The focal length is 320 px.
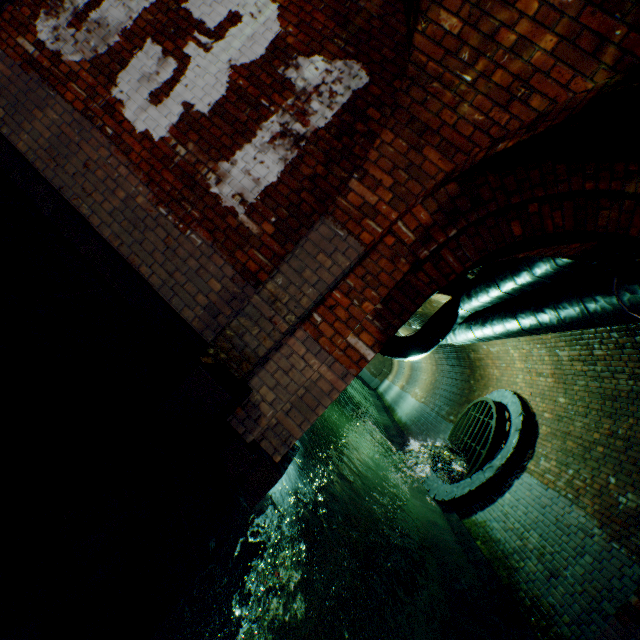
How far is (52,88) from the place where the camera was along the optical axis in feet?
11.4

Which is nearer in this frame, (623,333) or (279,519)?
(279,519)

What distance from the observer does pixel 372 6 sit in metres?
3.17

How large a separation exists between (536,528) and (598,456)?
153 centimetres

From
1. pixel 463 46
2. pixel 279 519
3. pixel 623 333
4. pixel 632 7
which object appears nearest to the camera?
pixel 632 7

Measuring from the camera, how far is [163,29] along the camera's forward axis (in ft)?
11.2

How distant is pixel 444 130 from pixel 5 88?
470 centimetres

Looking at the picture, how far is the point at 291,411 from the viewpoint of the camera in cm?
284

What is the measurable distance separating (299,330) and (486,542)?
19.7 feet

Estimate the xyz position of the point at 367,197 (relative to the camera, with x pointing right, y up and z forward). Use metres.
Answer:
(0.40, 1.03, 2.70)

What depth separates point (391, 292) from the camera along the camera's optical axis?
2.87 metres

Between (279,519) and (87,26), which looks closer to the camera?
(279,519)

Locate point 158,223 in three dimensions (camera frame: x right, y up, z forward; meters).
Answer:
(-1.58, 0.95, 3.14)

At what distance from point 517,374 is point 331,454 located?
5473 mm

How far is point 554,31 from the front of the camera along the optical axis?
2.13 metres

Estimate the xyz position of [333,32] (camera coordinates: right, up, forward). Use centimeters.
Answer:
(13, 286, 318)

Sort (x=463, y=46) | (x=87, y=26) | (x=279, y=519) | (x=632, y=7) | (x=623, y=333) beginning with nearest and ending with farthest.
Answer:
(x=632, y=7) < (x=463, y=46) < (x=279, y=519) < (x=87, y=26) < (x=623, y=333)

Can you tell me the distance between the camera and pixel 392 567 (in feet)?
14.1

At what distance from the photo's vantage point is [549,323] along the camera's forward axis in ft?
14.4

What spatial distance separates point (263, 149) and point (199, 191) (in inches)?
29.4

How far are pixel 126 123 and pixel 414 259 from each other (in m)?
3.25

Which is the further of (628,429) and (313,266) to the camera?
(628,429)

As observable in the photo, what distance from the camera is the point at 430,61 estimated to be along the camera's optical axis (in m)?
2.49
